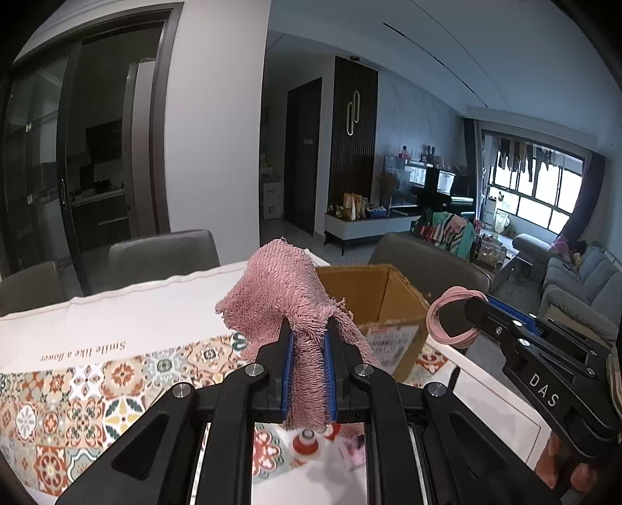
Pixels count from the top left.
Prompt: The tablecloth at (117, 323) and the label at (393, 342): which one is nearer to the camera? Format: JSON
Response: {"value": "label"}

Prompt: I want the one farther from the camera, the point at (237, 127) or the point at (490, 256). Format: JSON
Response: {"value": "point at (490, 256)"}

Prompt: Need depth of the point at (316, 351) from the camera. (Unit: m) Format: JSON
Response: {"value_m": 0.1}

Prompt: I need to know which is nearer the camera, the point at (445, 202) or the point at (488, 267). Format: JSON
Response: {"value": "point at (488, 267)"}

Prompt: Can you tell if the point at (352, 189) is more than 1.6 meters away from the camera? Format: JSON
Response: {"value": true}

Prompt: Is it more than 0.3 meters from the camera to the point at (198, 335)? Format: JSON
Response: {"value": true}

Prompt: Tell me the distance between the tablecloth at (117, 323) and the label at (393, 342). (Unit: m) Format: JSON
Response: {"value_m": 0.6}

Prompt: Tell me the distance between the point at (445, 202) and the point at (316, 351). (Unit: m) Format: JSON
Response: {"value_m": 3.9}

